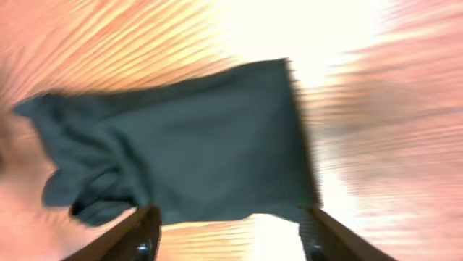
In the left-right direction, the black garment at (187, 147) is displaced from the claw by five centimetres to the left.
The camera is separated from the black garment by twenty-six centimetres.
